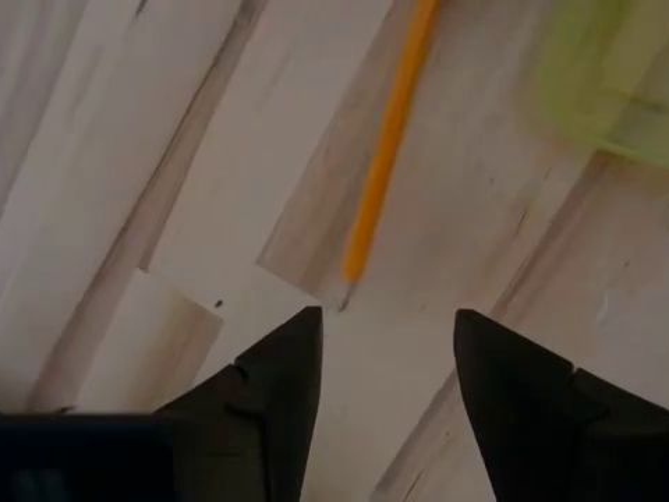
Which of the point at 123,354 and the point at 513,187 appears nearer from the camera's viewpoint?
the point at 513,187

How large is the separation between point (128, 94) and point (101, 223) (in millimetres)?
57

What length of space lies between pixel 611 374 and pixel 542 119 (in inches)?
4.00

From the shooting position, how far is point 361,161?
0.177 metres

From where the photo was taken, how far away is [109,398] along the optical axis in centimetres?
21.3

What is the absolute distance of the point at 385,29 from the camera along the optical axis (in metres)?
0.170

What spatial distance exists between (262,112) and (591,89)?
0.124 m

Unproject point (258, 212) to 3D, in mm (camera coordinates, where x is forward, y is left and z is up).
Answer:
(187, 31, 16)

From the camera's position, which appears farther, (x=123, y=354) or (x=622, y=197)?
(x=123, y=354)

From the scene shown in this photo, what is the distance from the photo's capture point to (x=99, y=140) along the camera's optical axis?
0.644 ft

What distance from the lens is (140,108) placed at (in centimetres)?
19.1

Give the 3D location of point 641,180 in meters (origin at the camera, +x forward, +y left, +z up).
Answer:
(0.159, -0.112, 0.026)

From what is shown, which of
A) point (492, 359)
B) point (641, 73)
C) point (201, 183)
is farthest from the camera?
point (201, 183)

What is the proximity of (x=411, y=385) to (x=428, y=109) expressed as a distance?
0.110 m

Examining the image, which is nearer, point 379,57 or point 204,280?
point 379,57

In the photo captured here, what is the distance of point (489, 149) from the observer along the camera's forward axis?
16.8 centimetres

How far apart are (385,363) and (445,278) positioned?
0.142 feet

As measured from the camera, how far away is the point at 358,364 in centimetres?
18.8

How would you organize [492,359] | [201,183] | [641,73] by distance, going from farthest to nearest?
[201,183] > [641,73] > [492,359]

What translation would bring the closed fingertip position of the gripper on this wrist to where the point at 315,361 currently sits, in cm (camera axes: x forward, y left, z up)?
(-1.4, 1.9, -0.3)

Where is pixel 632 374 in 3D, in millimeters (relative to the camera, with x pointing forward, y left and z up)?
(168, -115, -48)

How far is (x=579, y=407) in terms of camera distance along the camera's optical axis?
0.060 meters

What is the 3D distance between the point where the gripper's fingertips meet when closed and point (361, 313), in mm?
76

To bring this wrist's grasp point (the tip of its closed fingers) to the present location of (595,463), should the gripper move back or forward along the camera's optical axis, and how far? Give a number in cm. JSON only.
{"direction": "back", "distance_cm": 5.5}

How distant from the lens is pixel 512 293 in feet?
0.565

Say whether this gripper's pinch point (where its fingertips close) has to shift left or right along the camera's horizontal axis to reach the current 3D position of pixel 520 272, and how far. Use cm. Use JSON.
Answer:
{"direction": "right", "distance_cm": 5.7}

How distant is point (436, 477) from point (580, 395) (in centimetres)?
14.7
